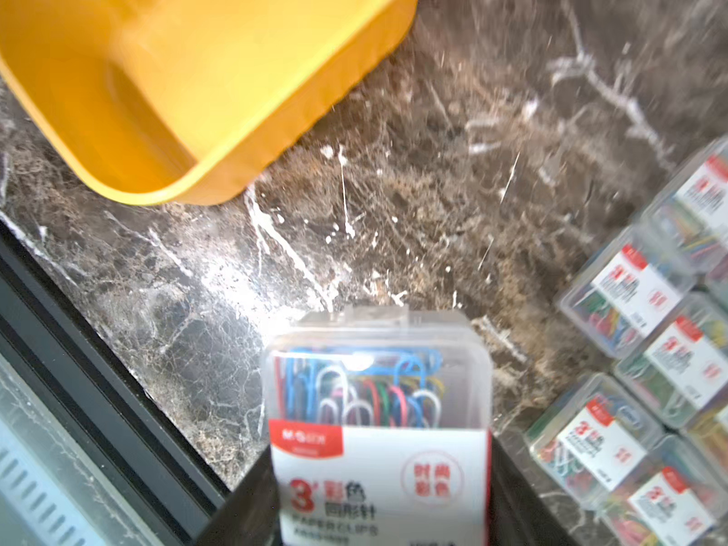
(1) Please report the distance between the lens and the box at (x=184, y=95).
(A) 34.6 cm
(B) 23.4 cm
Solution: (B)
(2) At what distance from the camera does the spot at (x=63, y=413) appear?
(A) 25.0 cm
(B) 42.7 cm
Solution: (A)
(3) Given the spot at (x=369, y=199) and the spot at (x=305, y=384), return the one closer to the camera.
(A) the spot at (x=369, y=199)
(B) the spot at (x=305, y=384)
Solution: (B)
